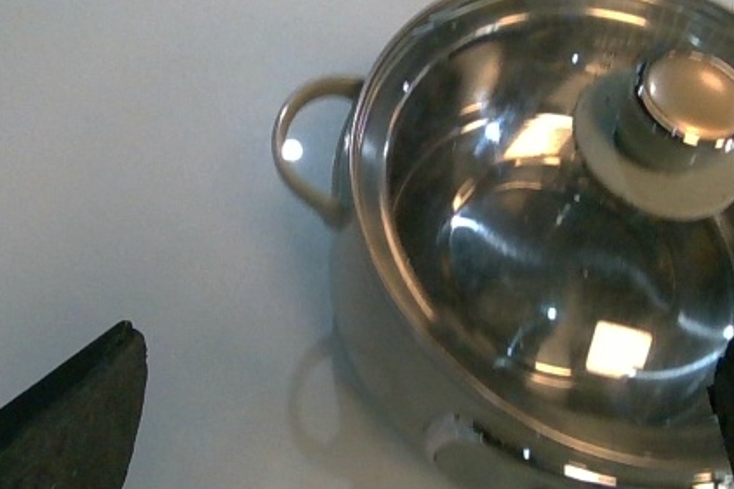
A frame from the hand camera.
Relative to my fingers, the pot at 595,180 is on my right.
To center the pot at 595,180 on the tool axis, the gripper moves 8 centimetres to the right and 6 centimetres down.
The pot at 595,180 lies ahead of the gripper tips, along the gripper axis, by 16 centimetres.
